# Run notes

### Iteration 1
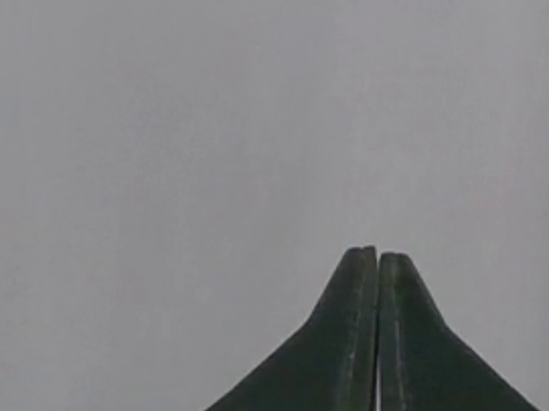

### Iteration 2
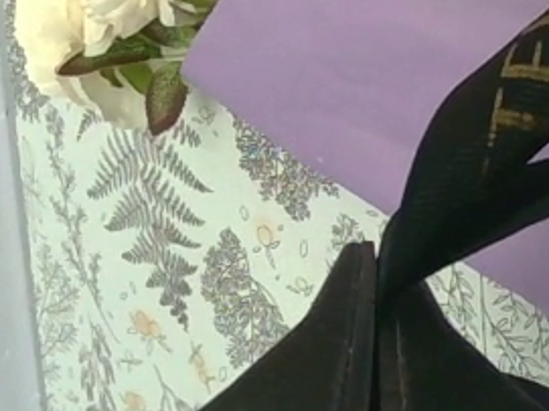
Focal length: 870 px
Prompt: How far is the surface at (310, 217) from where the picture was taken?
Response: 0.341 m

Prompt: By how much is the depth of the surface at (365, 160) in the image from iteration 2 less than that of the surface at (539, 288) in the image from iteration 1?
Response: 0.172 m

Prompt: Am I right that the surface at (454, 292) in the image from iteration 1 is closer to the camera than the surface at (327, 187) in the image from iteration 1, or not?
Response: No

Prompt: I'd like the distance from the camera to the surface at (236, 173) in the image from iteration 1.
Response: 0.299 m

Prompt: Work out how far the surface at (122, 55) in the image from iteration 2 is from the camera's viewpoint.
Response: 0.322 m

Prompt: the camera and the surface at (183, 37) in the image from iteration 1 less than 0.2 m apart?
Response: No

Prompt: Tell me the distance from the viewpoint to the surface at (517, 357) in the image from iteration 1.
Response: 0.419 m

